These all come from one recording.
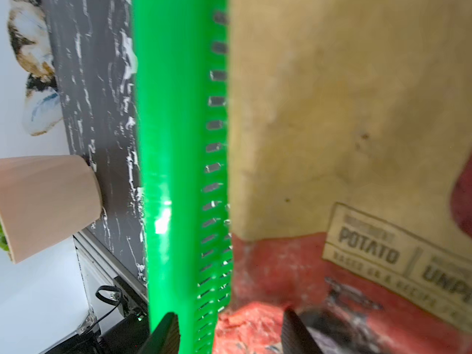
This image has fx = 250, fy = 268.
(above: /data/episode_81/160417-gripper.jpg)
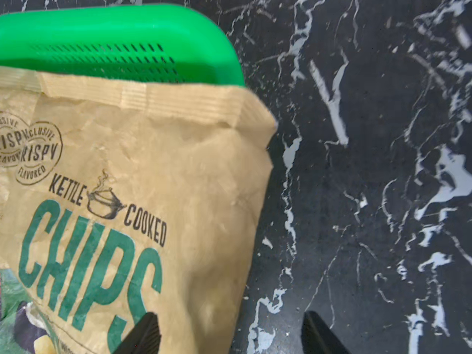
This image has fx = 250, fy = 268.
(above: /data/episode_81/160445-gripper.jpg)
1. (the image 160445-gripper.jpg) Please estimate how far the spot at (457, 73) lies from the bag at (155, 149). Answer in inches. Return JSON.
{"result_in": 9.6}
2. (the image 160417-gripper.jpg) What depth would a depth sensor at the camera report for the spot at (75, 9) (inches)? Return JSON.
{"result_in": 12.1}
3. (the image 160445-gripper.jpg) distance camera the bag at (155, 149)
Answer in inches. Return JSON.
{"result_in": 5.4}
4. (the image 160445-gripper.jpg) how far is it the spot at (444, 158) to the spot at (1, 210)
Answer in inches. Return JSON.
{"result_in": 14.6}
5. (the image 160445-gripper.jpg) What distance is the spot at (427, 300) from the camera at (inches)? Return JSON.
{"result_in": 7.6}
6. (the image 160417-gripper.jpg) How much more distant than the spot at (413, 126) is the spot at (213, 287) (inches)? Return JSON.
{"result_in": 2.0}
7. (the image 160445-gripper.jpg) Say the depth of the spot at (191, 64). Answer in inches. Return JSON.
{"result_in": 7.1}
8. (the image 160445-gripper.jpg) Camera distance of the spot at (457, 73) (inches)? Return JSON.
{"result_in": 8.1}
